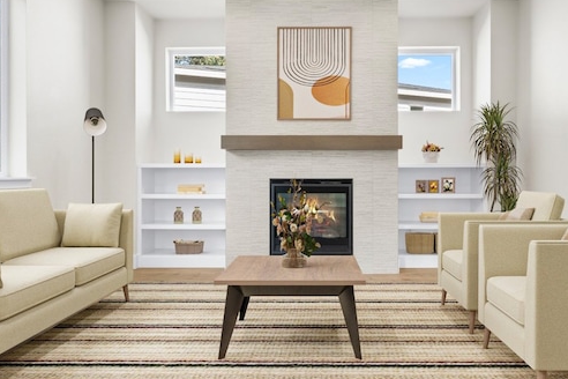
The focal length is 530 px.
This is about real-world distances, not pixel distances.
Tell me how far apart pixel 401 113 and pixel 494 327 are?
3790mm

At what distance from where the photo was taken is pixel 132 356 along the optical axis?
9.69ft

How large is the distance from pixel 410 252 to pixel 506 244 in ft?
9.54

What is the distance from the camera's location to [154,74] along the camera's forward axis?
6358 mm

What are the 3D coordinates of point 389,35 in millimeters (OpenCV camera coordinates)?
(1079, -1574, 5343)

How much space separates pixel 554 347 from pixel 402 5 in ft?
14.3

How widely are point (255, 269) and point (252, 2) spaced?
328 cm

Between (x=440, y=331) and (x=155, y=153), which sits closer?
(x=440, y=331)

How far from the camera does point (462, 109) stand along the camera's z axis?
241 inches

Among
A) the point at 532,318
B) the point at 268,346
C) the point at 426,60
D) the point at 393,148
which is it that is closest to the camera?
the point at 532,318

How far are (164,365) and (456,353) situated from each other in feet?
5.16

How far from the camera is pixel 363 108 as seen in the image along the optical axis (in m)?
5.40

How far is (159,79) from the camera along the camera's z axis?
6.36m

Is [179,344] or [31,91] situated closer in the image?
[179,344]

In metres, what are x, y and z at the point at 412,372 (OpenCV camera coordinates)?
(0.64, 0.91, 2.65)

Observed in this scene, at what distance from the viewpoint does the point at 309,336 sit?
3.23 m

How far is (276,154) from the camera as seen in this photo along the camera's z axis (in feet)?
17.9

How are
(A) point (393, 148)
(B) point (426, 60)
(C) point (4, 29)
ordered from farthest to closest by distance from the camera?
(B) point (426, 60) > (A) point (393, 148) > (C) point (4, 29)

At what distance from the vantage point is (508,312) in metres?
2.52

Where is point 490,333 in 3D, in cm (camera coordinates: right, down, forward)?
(122, 85, 311)

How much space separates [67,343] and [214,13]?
13.5 feet

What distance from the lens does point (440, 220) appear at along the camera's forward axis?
3926 mm

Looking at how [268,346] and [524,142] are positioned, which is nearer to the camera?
[268,346]
